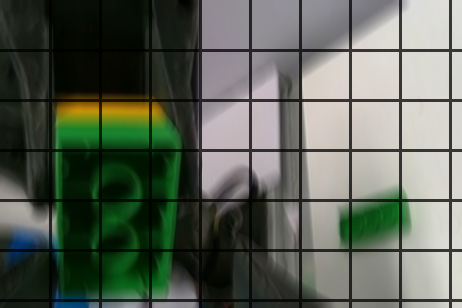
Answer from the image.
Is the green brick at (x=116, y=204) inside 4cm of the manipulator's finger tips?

Yes

